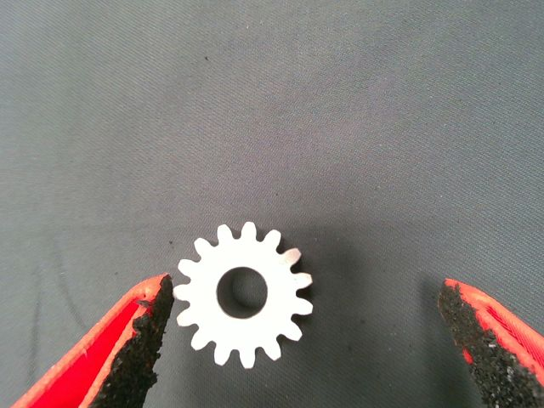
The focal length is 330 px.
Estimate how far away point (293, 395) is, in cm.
11.8
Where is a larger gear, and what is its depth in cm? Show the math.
Location: (231, 333)
Edges: (237, 239), (252, 365)
Span in the image = sqrt((252 - 237)**2 + (365 - 239)**2) = 127 px
Actual span ~ 3.7 cm
Distance = focal length * actual span / span in the image = 330 * 3.7 / 127 = 9.6 cm
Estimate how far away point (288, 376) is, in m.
0.119
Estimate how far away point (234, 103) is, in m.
0.135
